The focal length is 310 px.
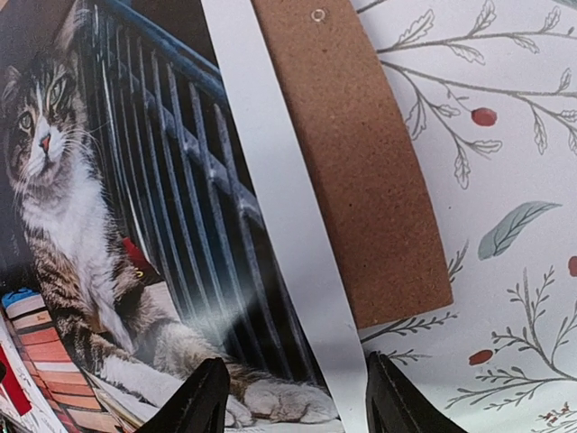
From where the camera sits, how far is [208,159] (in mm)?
91

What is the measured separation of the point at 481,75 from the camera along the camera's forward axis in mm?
69

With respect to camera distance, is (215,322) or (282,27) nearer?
(282,27)

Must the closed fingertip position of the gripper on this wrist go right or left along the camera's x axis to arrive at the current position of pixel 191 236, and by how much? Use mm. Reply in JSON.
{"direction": "left", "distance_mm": 34}

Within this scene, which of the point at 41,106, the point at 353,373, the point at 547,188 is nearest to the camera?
the point at 547,188

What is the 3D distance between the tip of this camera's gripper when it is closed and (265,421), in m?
0.034

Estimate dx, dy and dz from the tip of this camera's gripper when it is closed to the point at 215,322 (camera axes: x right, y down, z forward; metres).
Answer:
(-0.027, -0.015, 0.007)

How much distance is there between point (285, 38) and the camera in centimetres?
7.9

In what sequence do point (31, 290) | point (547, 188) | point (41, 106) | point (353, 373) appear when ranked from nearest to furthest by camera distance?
point (547, 188), point (353, 373), point (41, 106), point (31, 290)

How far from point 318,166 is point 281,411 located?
3.56 inches

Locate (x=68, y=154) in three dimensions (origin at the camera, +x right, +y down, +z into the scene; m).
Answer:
(-0.099, -0.027, 0.111)

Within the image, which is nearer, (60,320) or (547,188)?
(547,188)

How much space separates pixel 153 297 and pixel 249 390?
0.050 metres

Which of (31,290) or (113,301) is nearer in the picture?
(113,301)

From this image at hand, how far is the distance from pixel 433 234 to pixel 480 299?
0.028 m

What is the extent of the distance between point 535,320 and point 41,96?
23.3 centimetres

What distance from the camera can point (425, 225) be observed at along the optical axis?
0.077 metres

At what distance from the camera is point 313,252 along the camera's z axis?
0.284ft

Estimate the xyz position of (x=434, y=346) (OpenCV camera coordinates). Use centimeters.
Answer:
(4.6, 4.2, 8.4)

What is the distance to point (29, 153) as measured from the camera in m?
0.122

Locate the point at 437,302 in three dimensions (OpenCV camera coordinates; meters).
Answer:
(0.042, 0.025, 0.078)

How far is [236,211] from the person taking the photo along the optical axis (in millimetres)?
91

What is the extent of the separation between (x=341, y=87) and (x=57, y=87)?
13.2cm

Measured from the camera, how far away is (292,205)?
3.39 inches

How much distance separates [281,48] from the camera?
80 millimetres

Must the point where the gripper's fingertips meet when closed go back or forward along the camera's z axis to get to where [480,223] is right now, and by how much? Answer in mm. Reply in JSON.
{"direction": "back", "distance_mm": 18}

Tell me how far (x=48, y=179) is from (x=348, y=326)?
14.9 cm
